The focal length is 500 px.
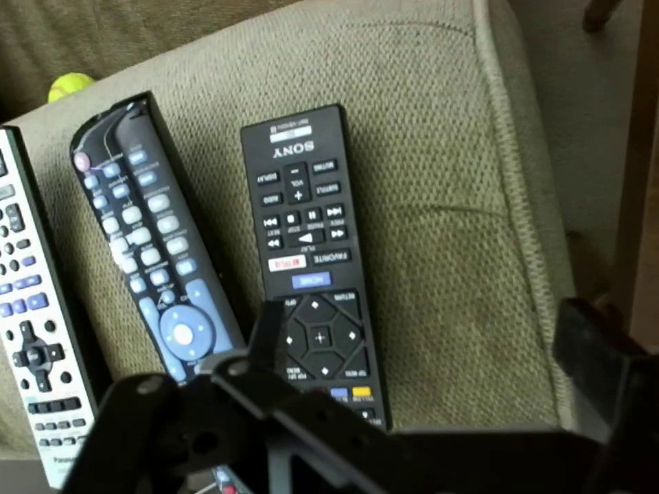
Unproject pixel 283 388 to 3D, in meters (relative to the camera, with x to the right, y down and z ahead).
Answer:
(-0.010, 0.030, 0.105)

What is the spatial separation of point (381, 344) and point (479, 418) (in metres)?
0.054

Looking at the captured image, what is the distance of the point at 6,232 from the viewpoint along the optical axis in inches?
10.03

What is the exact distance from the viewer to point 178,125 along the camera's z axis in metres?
0.242

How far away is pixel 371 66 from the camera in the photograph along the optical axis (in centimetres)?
22.1

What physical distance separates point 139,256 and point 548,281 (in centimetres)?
16.0

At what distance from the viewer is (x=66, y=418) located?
0.872 ft

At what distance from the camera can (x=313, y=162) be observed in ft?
0.615

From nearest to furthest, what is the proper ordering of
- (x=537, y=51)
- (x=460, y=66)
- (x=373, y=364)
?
(x=373, y=364) < (x=460, y=66) < (x=537, y=51)

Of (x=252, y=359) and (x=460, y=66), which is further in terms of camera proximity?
(x=460, y=66)

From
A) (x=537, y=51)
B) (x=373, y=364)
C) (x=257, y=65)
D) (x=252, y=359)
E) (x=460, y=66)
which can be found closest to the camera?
(x=252, y=359)

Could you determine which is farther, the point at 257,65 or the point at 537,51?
the point at 537,51

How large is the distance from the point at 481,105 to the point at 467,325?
91 millimetres

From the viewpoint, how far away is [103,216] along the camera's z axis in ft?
0.652

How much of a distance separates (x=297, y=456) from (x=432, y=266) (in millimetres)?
121

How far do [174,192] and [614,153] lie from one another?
80.4cm

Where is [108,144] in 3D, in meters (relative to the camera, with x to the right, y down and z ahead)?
(-0.087, -0.040, 0.198)

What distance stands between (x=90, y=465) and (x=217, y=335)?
109 millimetres

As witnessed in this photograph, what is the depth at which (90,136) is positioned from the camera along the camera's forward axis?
0.658ft

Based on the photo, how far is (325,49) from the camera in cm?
23.5

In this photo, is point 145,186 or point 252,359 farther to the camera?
point 145,186

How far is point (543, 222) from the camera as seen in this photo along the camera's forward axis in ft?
0.678

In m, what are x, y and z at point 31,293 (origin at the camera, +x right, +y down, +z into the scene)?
(-0.153, 0.024, 0.259)
